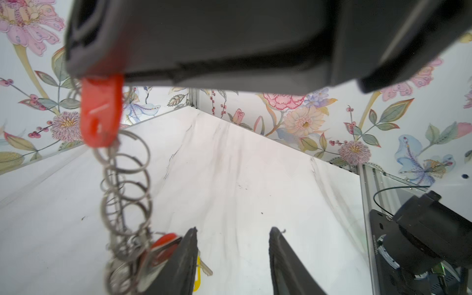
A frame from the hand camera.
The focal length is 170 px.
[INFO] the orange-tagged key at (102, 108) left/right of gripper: Left
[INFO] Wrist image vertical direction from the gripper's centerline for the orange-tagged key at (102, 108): Up
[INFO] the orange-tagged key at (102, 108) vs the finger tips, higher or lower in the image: Higher
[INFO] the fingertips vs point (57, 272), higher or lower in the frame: Higher
